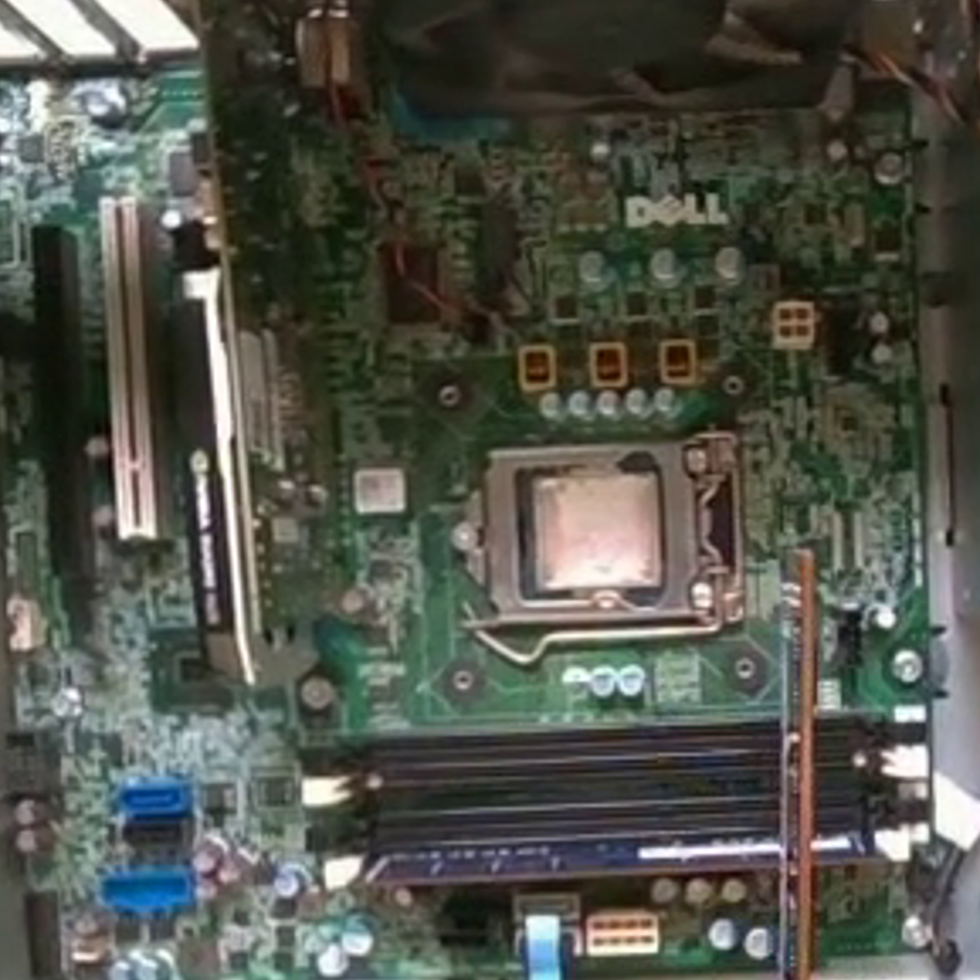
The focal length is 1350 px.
Set the gripper width for the CPU socket: how wide is it? Roughly is fine. -> 48 millimetres.
How long do you think the CPU socket is? Roughly is fine. -> 73 millimetres.
